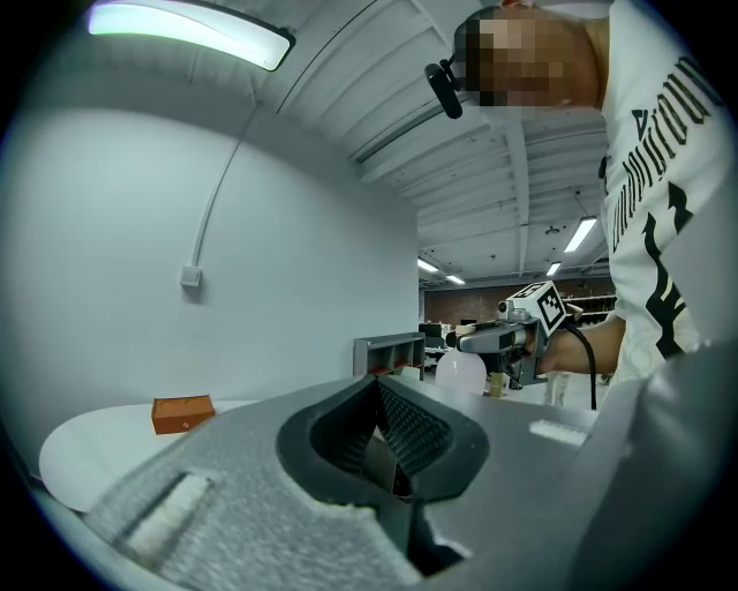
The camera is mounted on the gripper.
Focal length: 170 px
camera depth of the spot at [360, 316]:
1.39m
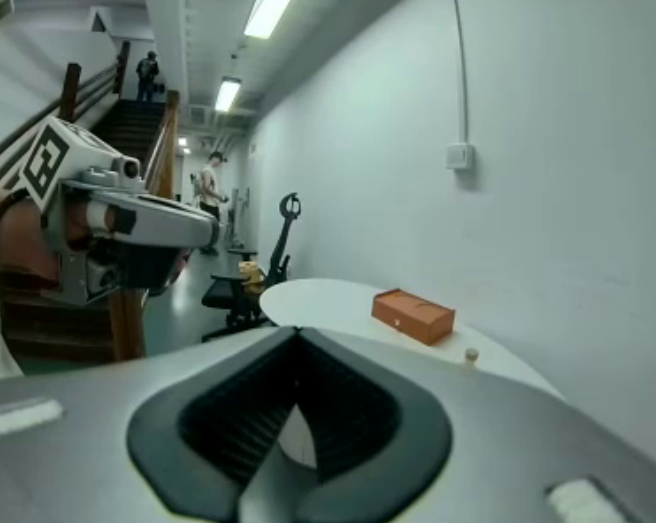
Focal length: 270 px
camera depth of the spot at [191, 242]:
0.20m
